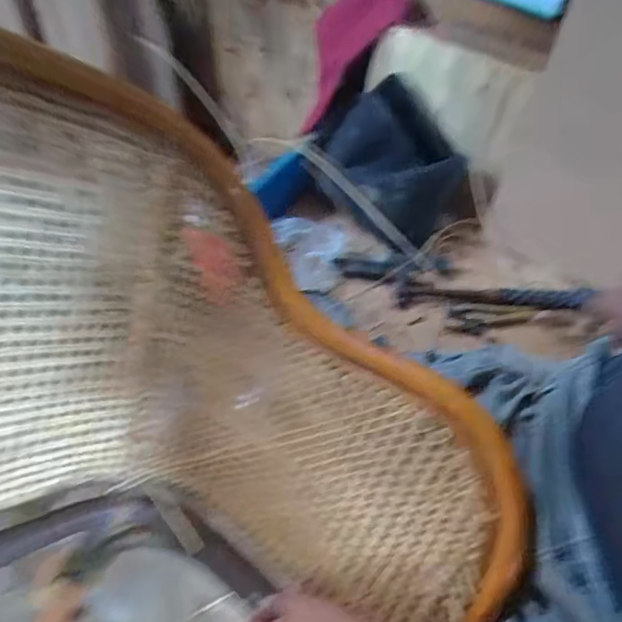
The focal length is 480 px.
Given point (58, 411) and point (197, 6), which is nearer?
point (58, 411)

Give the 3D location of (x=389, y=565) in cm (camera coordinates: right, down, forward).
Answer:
(7.4, 24.0, 45.1)

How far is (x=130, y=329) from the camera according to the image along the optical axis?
0.475 meters

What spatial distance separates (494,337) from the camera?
0.641m

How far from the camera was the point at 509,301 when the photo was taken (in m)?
0.664

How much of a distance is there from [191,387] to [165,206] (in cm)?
19.3

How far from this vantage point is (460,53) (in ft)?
2.382

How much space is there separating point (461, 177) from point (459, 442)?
17.62 inches

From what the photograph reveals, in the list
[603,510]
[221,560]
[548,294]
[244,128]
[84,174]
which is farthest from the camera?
[244,128]

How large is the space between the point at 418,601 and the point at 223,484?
0.232m

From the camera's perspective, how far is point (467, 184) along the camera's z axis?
2.407 feet

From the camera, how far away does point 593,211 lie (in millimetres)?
717

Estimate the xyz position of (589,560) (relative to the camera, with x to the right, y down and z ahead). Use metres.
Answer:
(0.214, 0.192, 0.368)

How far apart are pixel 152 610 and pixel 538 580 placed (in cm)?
64.1

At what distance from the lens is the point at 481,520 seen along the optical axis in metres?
0.412

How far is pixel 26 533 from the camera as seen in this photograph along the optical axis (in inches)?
18.16

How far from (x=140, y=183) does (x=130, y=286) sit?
98 mm

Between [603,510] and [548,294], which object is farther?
[548,294]

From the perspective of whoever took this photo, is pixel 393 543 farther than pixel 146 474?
No

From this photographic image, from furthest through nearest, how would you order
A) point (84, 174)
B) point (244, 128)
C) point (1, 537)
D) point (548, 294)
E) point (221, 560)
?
point (244, 128) → point (548, 294) → point (221, 560) → point (1, 537) → point (84, 174)

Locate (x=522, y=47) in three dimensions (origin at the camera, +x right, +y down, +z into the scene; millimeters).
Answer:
(304, -377, 684)

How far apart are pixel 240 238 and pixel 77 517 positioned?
0.337 m

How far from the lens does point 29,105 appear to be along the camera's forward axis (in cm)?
35.7
